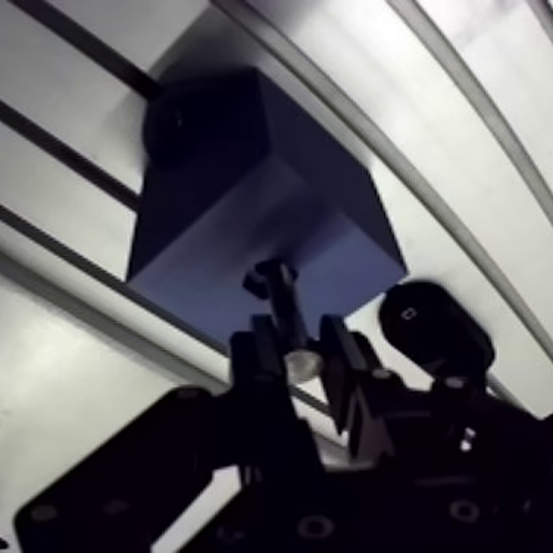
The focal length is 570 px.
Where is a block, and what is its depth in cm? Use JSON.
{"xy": [253, 191], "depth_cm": 17.5}
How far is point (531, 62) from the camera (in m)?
0.202
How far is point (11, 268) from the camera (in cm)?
29.1
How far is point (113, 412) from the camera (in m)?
0.366
